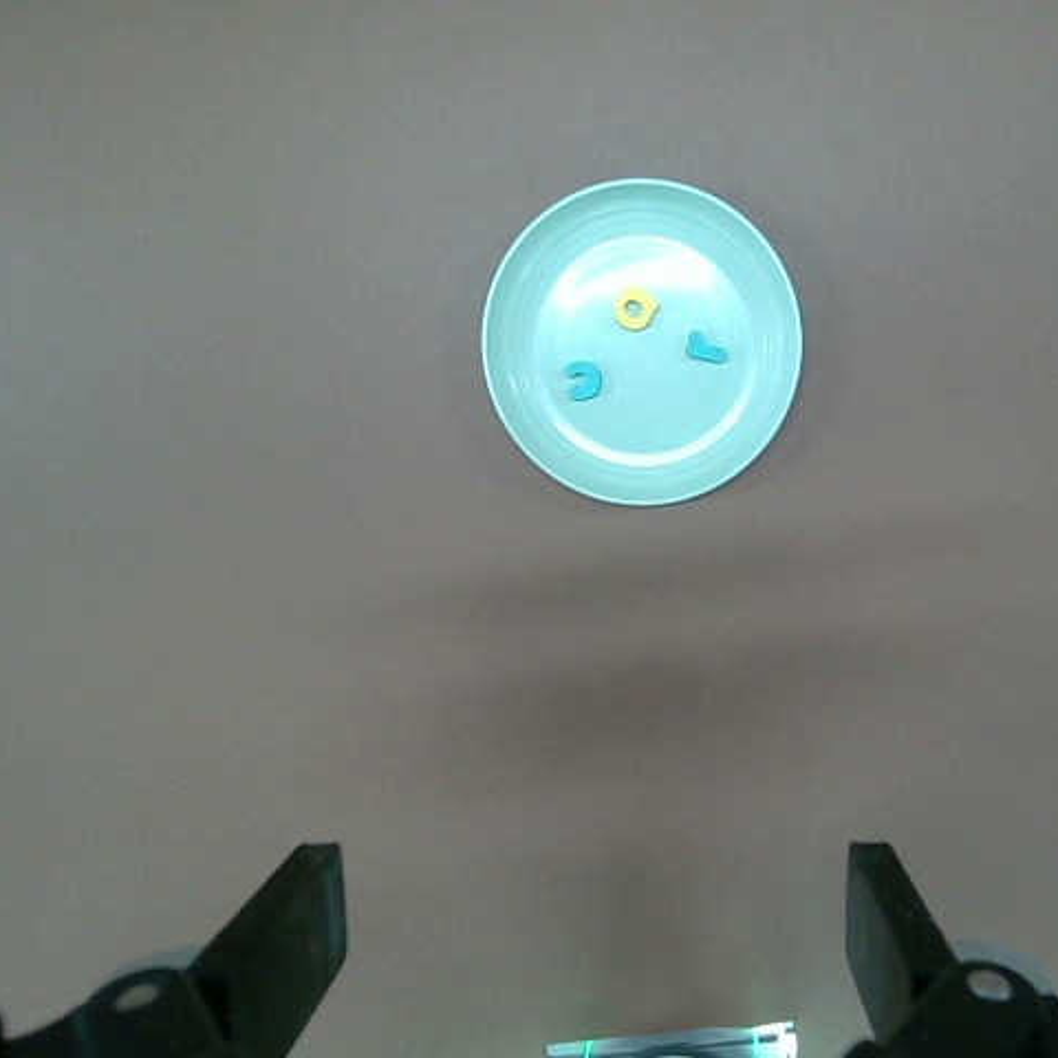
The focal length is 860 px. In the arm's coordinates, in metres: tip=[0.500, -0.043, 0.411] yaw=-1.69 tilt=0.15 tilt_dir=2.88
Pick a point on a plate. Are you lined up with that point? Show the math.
Plate: at (642, 325)
Going straight down, the gripper lands at: (649, 488)
Error right in the picture ≈ -0.002 m
Error up in the picture ≈ 0.103 m
Picture right, in the arm's axes = (cos(yaw), sin(yaw)) = (cos(-1.69), sin(-1.69)) = (-0.119, -0.993)
Picture up, in the arm's axes = (-sin(yaw), cos(yaw)) = (0.993, -0.119)
Move = error right × picture right + error up × picture up = -0.002 × (-0.119, -0.993) + 0.103 × (0.993, -0.119) = (0.103, -0.010) m
Target = tip + move = (0.500, -0.043) + (0.103, -0.010) = (0.603, -0.053) m
Length of the move = √(0.103² + (-0.010)²) = 0.103 m
Lined up (within 0.02 m)? 0.103 ≥ 0.02, so no
